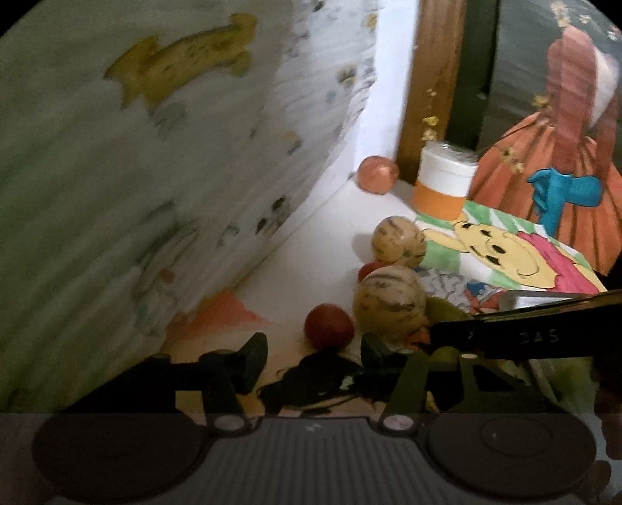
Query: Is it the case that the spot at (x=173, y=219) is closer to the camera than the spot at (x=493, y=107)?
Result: yes
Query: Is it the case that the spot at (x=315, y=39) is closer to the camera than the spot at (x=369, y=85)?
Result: yes
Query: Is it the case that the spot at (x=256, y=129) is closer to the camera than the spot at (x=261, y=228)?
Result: yes
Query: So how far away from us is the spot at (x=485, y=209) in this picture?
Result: 43 centimeters
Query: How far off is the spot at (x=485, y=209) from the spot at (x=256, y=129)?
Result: 45 centimeters
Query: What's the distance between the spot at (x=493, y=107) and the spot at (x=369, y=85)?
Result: 45 centimeters
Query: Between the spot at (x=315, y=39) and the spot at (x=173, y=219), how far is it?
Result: 18 centimeters
